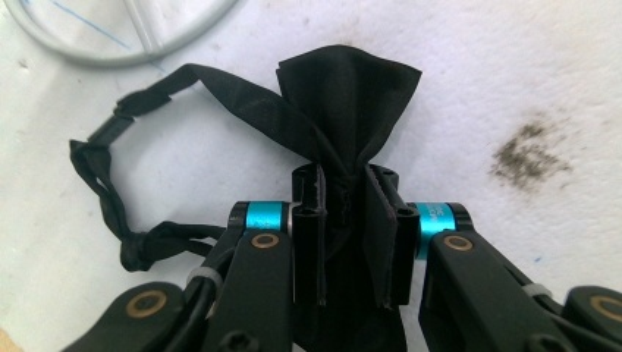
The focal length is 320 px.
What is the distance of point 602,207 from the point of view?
10.3 centimetres

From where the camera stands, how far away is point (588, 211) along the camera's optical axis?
0.104 meters

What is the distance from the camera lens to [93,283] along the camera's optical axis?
0.135 meters

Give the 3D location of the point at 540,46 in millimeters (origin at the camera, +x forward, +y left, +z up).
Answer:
(110, -80, 45)

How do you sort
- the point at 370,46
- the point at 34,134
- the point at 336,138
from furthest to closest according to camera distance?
1. the point at 34,134
2. the point at 370,46
3. the point at 336,138

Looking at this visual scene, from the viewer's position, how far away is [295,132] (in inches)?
3.85

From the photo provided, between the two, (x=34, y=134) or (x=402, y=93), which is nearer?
(x=402, y=93)

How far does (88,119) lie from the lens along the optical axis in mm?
140

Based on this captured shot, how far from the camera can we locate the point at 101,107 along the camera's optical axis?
0.139 metres

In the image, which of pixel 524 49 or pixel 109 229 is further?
pixel 109 229

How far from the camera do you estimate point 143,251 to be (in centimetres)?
11.0

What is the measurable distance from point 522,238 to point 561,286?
0.019m

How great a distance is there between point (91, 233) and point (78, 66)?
7.5 centimetres

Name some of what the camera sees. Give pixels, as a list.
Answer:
- black bow tie [345, 103]

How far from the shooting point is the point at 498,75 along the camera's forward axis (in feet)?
0.365

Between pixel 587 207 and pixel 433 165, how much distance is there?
0.165 feet

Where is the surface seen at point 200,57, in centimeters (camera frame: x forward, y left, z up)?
(13.2, 4.6, 4.9)
